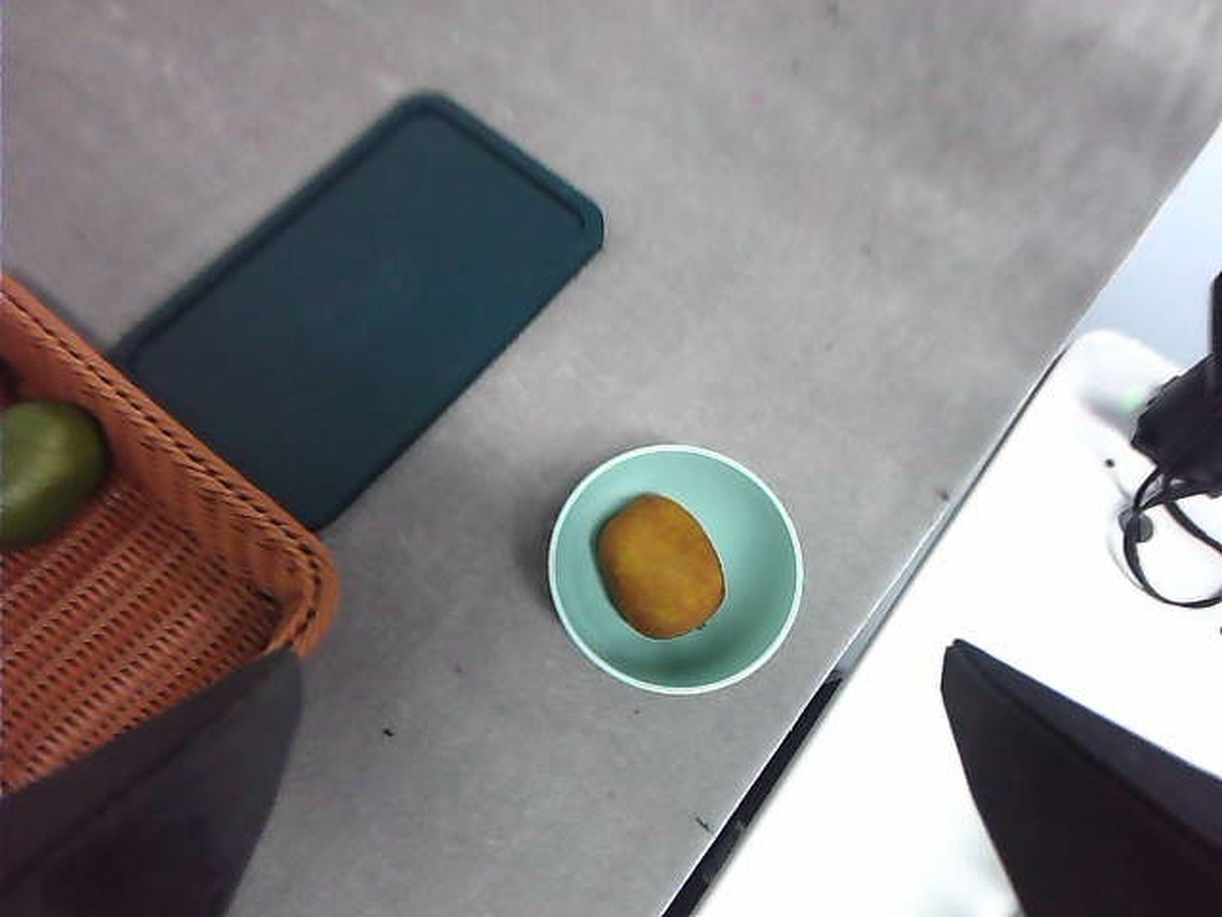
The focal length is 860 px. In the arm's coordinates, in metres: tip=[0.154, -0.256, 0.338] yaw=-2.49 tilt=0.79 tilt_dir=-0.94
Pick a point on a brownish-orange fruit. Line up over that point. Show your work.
Brownish-orange fruit: at (659, 562)
Going straight down, the gripper lands at: (617, 801)
Offset right in the picture ≈ 0.020 m
Offset up in the picture ≈ 0.105 m
Picture right, in the arm's axes = (cos(yaw), sin(yaw)) = (cos(-2.49), sin(-2.49)) = (-0.795, -0.606)
Picture up, in the arm's axes = (-sin(yaw), cos(yaw)) = (0.606, -0.795)
Move = offset right · picture right + offset up · picture up = 0.020 · (-0.795, -0.606) + 0.105 · (0.606, -0.795) = (0.048, -0.096) m
New position = tip + move = (0.154, -0.256) + (0.048, -0.096) = (0.202, -0.352) m
Length of the move = √(0.048² + (-0.096)²) = 0.107 m
Lined up before moving (within 0.02 m)? 0.107 ≥ 0.02, so no
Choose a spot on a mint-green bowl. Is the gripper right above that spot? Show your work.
Mint-green bowl: at (749, 526)
Going straight down, the gripper lands at: (617, 801)
Offset right in the picture ≈ 0.066 m
Offset up in the picture ≈ 0.128 m
Picture right, in the arm's axes = (cos(yaw), sin(yaw)) = (cos(-2.49), sin(-2.49)) = (-0.795, -0.606)
Picture up, in the arm's axes = (-sin(yaw), cos(yaw)) = (0.606, -0.795)
Move = offset right · picture right + offset up · picture up = 0.066 · (-0.795, -0.606) + 0.128 · (0.606, -0.795) = (0.025, -0.142) m
New position = tip + move = (0.154, -0.256) + (0.025, -0.142) = (0.179, -0.398) m
Length of the move = √(0.025² + (-0.142)²) = 0.144 m
Lined up (within 0.02 m)? 0.144 ≥ 0.02, so no
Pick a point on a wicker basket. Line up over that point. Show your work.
Wicker basket: at (180, 577)
Going straight down, the gripper lands at: (617, 801)
Offset right in the picture ≈ -0.220 m
Offset up in the picture ≈ 0.105 m
Picture right, in the arm's axes = (cos(yaw), sin(yaw)) = (cos(-2.49), sin(-2.49)) = (-0.795, -0.606)
Picture up, in the arm's axes = (-sin(yaw), cos(yaw)) = (0.606, -0.795)
Move = offset right · picture right + offset up · picture up = -0.220 · (-0.795, -0.606) + 0.105 · (0.606, -0.795) = (0.239, 0.050) m
New position = tip + move = (0.154, -0.256) + (0.239, 0.050) = (0.393, -0.206) m
Length of the move = √(0.239² + 0.050²) = 0.244 m
Lined up before moving (within 0.02 m)? 0.244 ≥ 0.02, so no
